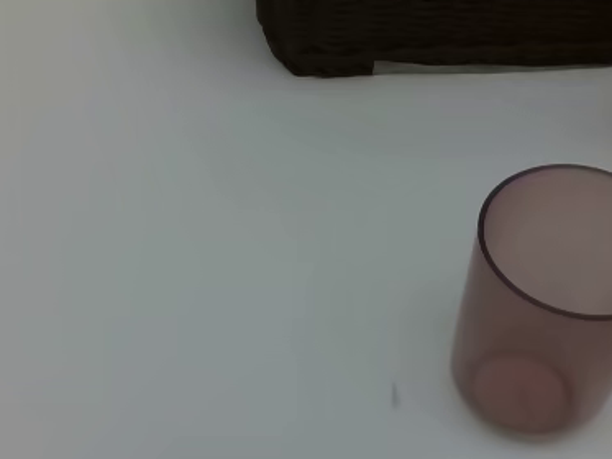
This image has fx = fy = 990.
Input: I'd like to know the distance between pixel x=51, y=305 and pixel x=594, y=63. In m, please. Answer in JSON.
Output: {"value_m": 0.312}
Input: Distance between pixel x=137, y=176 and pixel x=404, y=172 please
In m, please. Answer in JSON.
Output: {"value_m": 0.131}
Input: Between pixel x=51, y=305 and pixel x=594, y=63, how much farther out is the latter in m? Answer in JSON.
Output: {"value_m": 0.108}
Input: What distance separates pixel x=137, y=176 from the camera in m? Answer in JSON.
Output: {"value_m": 0.488}
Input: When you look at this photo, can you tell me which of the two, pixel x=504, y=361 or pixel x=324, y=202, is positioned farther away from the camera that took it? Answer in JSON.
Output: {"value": "pixel x=324, y=202"}
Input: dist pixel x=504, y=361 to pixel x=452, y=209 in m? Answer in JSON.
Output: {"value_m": 0.135}
